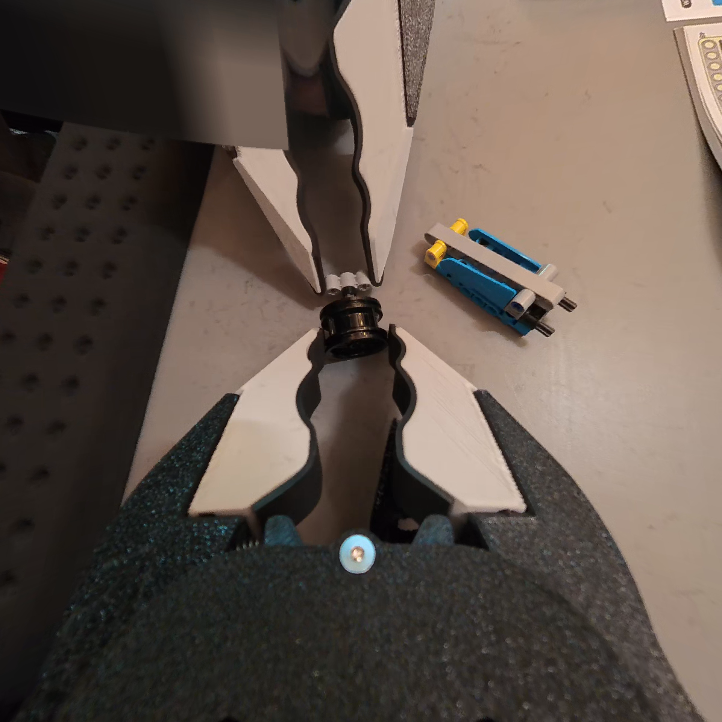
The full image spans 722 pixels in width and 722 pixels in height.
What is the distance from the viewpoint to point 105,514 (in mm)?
146

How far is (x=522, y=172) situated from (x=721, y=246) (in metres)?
0.102

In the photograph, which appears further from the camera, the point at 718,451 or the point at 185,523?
the point at 718,451

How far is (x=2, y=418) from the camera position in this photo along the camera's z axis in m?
0.150

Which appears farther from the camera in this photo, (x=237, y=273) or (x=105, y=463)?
(x=237, y=273)

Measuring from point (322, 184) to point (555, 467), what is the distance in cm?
19.1

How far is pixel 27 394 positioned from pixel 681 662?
1.006 ft

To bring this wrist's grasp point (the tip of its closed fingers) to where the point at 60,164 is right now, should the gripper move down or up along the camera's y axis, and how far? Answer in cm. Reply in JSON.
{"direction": "up", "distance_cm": 10.7}

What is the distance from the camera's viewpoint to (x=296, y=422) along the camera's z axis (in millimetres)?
83

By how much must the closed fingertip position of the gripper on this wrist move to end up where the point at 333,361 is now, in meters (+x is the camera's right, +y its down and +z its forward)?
(-0.014, 0.016, 0.007)

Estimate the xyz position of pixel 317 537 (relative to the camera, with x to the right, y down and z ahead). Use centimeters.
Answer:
(-2.0, 8.1, 14.0)

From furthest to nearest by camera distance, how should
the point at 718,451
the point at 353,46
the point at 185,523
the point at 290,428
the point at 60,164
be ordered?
1. the point at 60,164
2. the point at 718,451
3. the point at 353,46
4. the point at 290,428
5. the point at 185,523

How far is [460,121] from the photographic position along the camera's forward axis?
0.614ft

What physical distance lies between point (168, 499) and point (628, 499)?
17.1 cm

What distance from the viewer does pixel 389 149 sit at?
0.122m

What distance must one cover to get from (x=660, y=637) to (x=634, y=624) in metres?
0.121

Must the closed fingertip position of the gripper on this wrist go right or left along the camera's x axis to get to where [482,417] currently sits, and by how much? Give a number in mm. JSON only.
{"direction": "right", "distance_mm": 34}

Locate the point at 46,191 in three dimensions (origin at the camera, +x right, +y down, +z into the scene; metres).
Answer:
(-0.191, -0.103, 0.184)

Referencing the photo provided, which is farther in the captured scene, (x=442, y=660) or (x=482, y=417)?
(x=482, y=417)

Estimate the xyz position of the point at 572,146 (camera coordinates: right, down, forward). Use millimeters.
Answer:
(121, -123, 173)

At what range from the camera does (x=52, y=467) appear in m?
0.142

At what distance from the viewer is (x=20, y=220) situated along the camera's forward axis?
0.738 ft

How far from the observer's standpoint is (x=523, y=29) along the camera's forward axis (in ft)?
0.650

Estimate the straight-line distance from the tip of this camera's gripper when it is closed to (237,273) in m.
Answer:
0.085

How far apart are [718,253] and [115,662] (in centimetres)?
25.3

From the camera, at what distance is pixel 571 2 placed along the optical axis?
0.198 meters

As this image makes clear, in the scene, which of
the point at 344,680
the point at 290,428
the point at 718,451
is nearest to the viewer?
the point at 344,680
